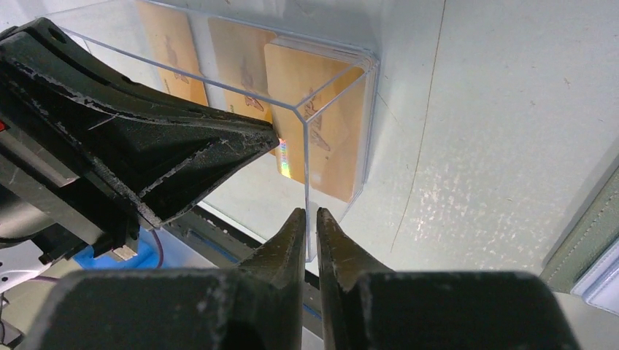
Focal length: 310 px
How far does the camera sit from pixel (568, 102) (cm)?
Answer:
About 11 centimetres
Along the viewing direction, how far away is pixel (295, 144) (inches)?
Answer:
About 7 inches
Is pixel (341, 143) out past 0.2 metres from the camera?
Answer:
No
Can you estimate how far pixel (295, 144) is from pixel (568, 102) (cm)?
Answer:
About 13 centimetres
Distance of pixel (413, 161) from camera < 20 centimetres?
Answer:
Yes
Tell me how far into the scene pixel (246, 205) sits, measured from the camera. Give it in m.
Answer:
About 0.31 metres
